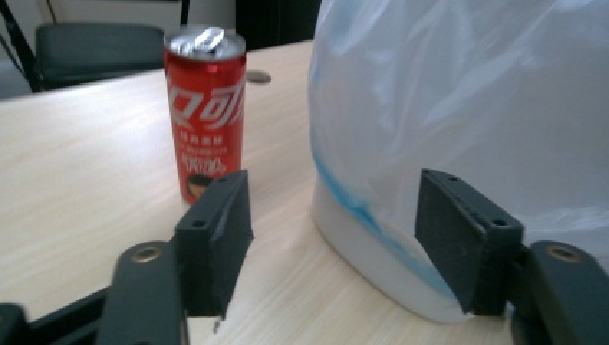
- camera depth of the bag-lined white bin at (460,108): 0.130 m
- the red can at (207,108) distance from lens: 0.220 m
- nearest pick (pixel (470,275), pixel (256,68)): pixel (470,275)
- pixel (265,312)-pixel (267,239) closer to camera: pixel (265,312)
